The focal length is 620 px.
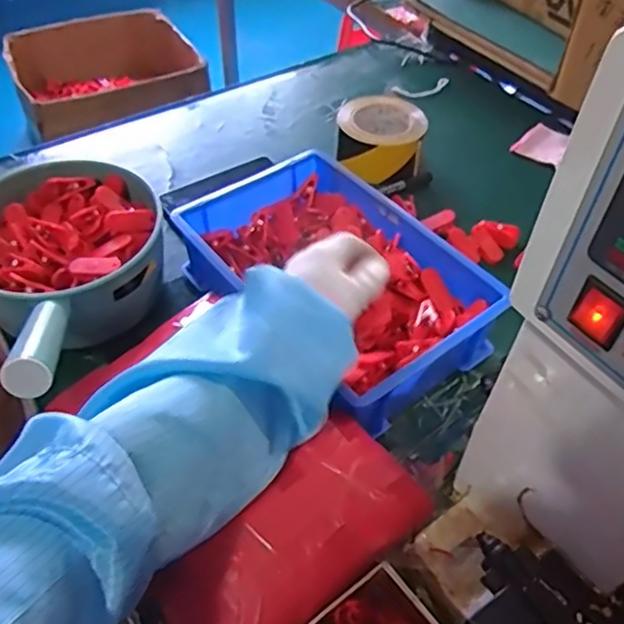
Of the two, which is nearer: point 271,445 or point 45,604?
point 45,604

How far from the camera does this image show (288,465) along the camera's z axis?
46.7 centimetres

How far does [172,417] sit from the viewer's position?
1.248 ft

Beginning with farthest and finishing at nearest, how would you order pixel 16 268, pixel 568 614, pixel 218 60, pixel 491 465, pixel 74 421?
pixel 218 60 > pixel 16 268 > pixel 491 465 > pixel 568 614 > pixel 74 421

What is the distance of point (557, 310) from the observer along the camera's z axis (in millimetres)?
307

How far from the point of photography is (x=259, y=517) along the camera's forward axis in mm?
446

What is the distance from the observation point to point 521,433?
43.0 cm

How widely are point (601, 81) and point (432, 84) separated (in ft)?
2.812

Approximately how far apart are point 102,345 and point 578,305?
493 millimetres

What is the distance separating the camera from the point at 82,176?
2.243ft

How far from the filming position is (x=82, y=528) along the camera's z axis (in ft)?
1.033

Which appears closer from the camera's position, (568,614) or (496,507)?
(568,614)

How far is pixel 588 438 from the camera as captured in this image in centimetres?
37.4

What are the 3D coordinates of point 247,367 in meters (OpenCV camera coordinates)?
(-0.043, 0.037, 0.414)

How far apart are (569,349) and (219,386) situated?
222mm

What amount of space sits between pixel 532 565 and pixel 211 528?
0.725ft

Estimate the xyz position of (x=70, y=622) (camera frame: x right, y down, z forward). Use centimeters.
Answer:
(-11.8, 15.2, 30.4)

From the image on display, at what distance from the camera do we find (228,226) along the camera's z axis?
0.700m

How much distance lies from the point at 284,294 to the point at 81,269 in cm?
25.6

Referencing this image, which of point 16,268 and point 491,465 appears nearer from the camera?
point 491,465

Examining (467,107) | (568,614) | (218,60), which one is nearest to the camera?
(568,614)

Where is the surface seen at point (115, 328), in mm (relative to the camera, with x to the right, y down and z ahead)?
(-200, 17, 632)

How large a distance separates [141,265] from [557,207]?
0.410m
